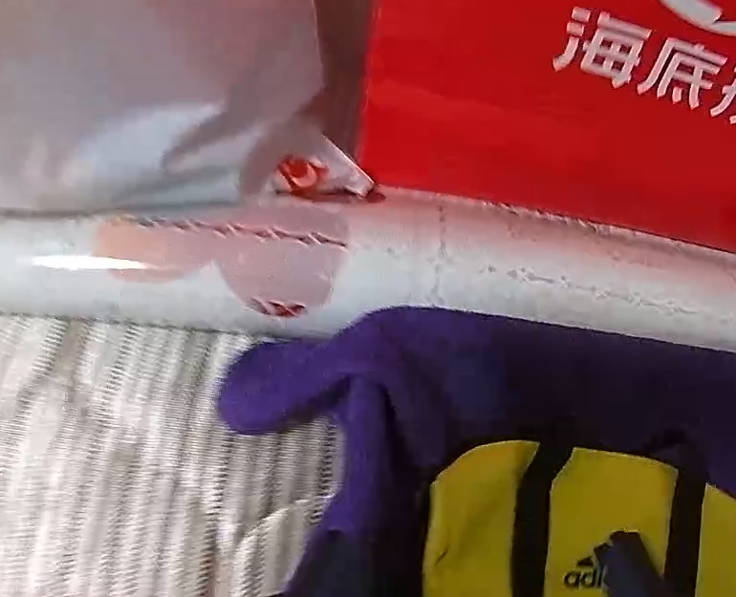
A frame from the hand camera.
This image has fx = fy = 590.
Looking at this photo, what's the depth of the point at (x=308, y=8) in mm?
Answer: 204
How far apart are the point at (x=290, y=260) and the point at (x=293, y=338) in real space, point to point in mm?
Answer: 26
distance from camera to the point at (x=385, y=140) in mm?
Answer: 241
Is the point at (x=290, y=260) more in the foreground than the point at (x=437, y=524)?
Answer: no
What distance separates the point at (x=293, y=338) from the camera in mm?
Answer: 191
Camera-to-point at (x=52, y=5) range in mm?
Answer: 127
